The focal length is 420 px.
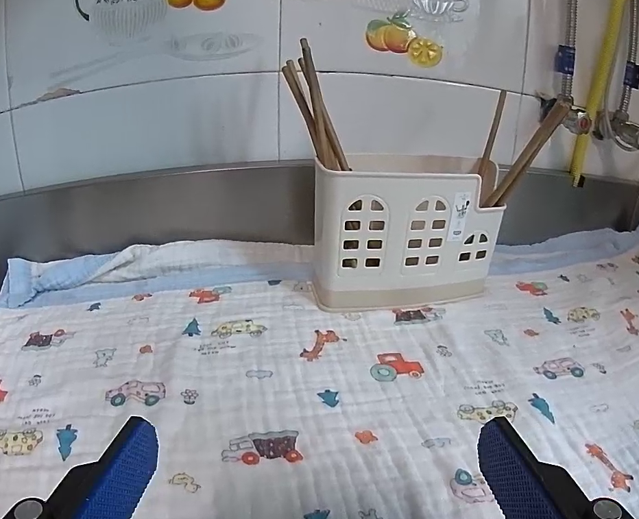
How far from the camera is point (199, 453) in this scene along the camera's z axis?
257 mm

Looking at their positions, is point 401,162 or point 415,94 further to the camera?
point 415,94

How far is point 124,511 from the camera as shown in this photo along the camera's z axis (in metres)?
0.081

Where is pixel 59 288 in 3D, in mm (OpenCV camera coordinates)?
(-310, 28, 436)

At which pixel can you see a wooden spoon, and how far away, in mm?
(491, 142), 427 mm

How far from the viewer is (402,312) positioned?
16.46 inches

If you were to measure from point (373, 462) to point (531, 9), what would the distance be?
582 millimetres

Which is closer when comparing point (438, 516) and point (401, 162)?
point (438, 516)

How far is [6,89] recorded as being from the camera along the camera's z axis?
37.4 cm

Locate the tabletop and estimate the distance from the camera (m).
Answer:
(96, 352), 0.342 m

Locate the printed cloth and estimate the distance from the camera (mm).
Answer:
(313, 410), 298 mm

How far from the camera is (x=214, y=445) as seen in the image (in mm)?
264

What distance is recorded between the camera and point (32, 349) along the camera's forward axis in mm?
337

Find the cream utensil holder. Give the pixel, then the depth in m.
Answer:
[406, 232], 0.387 m

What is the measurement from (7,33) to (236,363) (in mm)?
470

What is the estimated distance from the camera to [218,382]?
1.052ft

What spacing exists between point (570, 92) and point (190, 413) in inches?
23.54

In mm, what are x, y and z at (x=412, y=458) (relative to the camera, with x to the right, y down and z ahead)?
(64, 134, 260)

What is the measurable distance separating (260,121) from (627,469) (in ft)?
1.647

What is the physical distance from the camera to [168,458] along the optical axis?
0.821ft

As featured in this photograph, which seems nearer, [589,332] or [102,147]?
[589,332]
